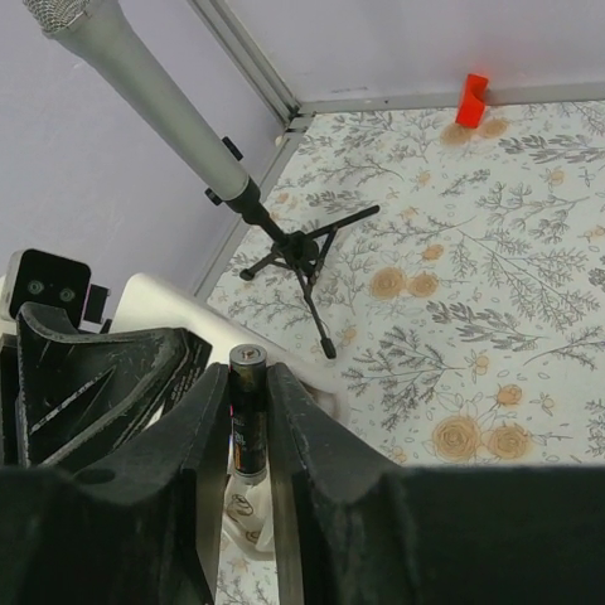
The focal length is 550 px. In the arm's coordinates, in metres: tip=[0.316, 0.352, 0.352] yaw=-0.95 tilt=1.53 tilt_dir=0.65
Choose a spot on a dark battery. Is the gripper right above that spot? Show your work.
Dark battery: pixel (248, 385)
Where the gripper would land: (534, 579)
Error right in the image ~ 0.008 m, ignoring height (the point only appears left of the landing spot because of the viewpoint)
Error up in the image ~ -0.009 m, ignoring height (the point only appears above the landing spot because of the viewpoint)
Image right, in the arm's axes = (cos(yaw), sin(yaw)) = (cos(-0.95), sin(-0.95)) = (0.582, -0.813)
Image up, in the arm's axes = (-sin(yaw), cos(yaw)) = (0.813, 0.582)
Move = error right * image right + error up * image up = 0.008 * (0.582, -0.813) + (-0.009) * (0.813, 0.582) = (-0.003, -0.012) m
New position = tip + move = (0.316, 0.352) + (-0.003, -0.012) = (0.313, 0.340) m
Distance to move = sqrt((-0.003)**2 + (-0.012)**2) = 0.012 m
Lined up (within 0.02 m)? 0.012 < 0.02, so yes
